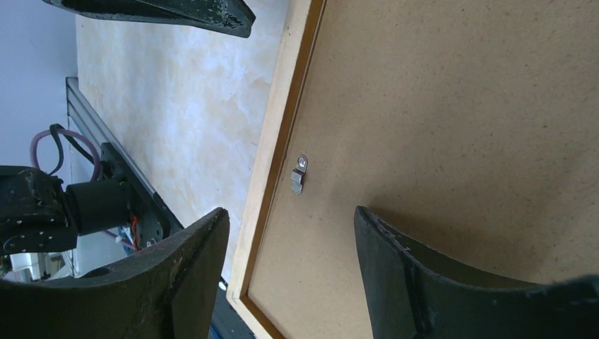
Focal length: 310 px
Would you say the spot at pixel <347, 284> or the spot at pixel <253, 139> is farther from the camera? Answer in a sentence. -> The farther one is the spot at pixel <253, 139>.
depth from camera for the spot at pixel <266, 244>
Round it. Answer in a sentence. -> The spot at pixel <266, 244> sits about 21 cm away.
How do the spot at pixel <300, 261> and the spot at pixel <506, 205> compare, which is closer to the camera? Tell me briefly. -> the spot at pixel <506, 205>
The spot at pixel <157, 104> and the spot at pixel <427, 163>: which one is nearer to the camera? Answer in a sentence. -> The closer one is the spot at pixel <427, 163>.
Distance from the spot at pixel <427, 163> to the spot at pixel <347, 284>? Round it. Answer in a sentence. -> They're about 8 cm apart.
